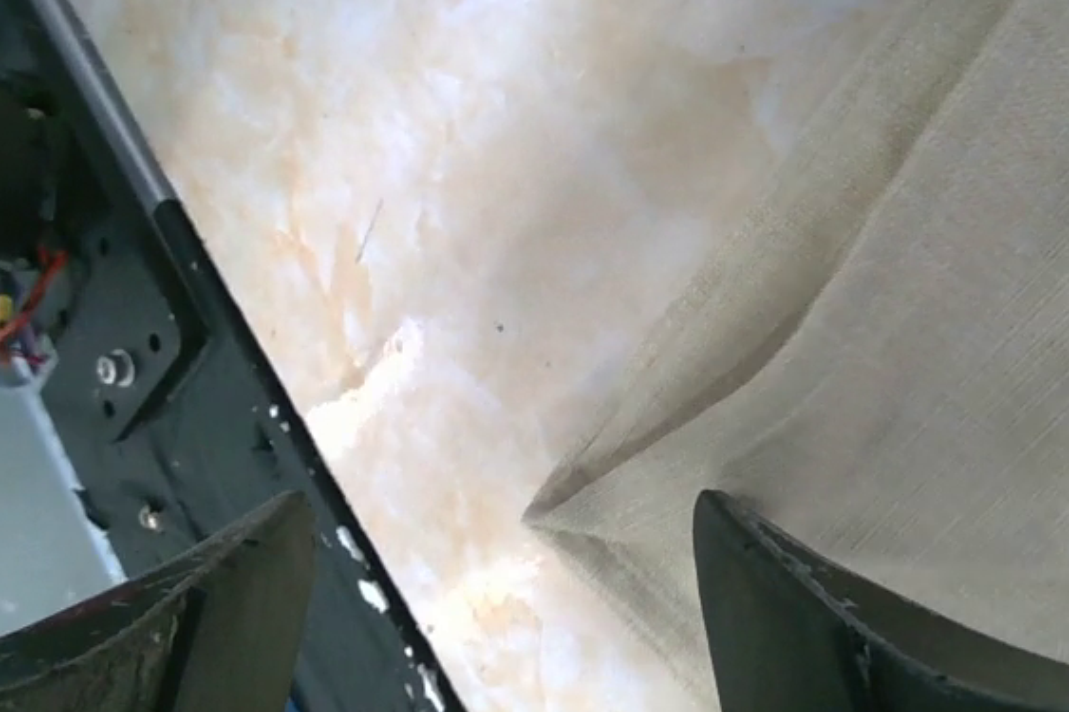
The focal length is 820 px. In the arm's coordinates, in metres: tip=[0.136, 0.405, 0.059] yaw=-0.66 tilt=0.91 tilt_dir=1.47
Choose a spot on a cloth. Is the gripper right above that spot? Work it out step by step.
Cloth: at (984, 359)
Going straight down, the gripper lands at: (616, 462)
Error right in the picture ≈ 0.071 m
Error up in the picture ≈ 0.027 m
Picture right, in the arm's axes = (cos(yaw), sin(yaw)) = (cos(-0.66), sin(-0.66)) = (0.790, -0.613)
Picture up, in the arm's axes = (-sin(yaw), cos(yaw)) = (0.613, 0.790)
Move = error right × picture right + error up × picture up = 0.071 × (0.790, -0.613) + 0.027 × (0.613, 0.790) = (0.073, -0.022) m
Target = tip + move = (0.136, 0.405) + (0.073, -0.022) = (0.209, 0.383) m
Length of the move = √(0.073² + (-0.022)²) = 0.076 m
Lined up (within 0.02 m)? 0.076 ≥ 0.02, so no
